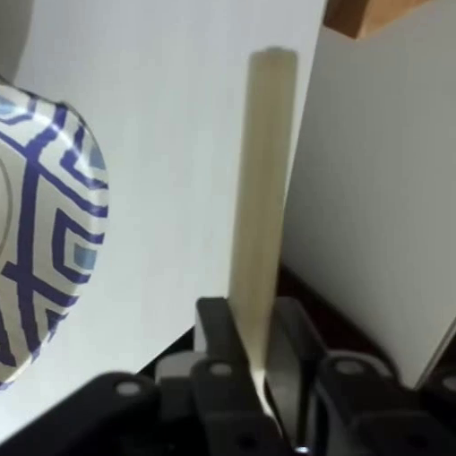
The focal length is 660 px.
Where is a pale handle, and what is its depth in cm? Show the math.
Position in the image: (265, 179)
Opposite edges: (234, 220), (283, 225)
Apparent span = sqrt((283 - 234)**2 + (225 - 220)**2) = 49 px
Actual span ~ 1.1 cm
Depth = focal length * actual span / apparent span = 660 * 1.1 / 49 = 14.8 cm
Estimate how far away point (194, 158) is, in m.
0.339
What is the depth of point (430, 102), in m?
0.737
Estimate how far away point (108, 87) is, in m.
0.266
